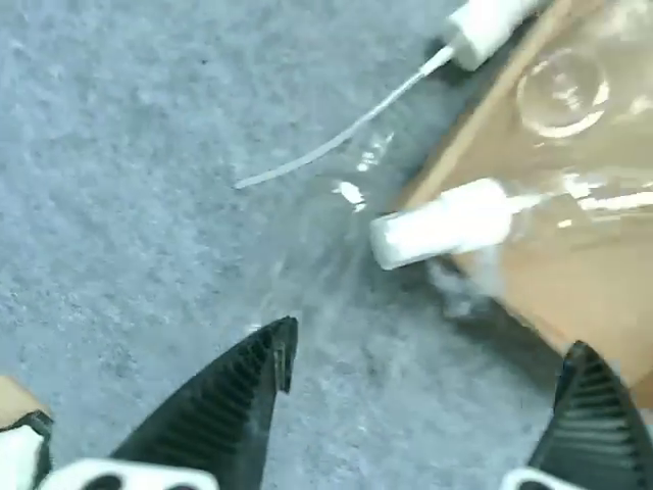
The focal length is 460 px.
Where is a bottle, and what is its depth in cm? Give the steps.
Location: (545, 211)
Opposite edges: (509, 175), (515, 244)
Apparent size = √((515 − 509)² + (244 − 175)²) = 69 px
True size ≈ 3.0 cm
Distance = focal length × true size / apparent size = 460 × 3.0 / 69 = 20.0 cm
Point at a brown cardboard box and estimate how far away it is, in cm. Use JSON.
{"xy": [590, 296], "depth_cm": 20.4}
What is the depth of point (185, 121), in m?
0.199
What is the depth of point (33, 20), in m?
0.195
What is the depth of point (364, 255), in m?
0.205
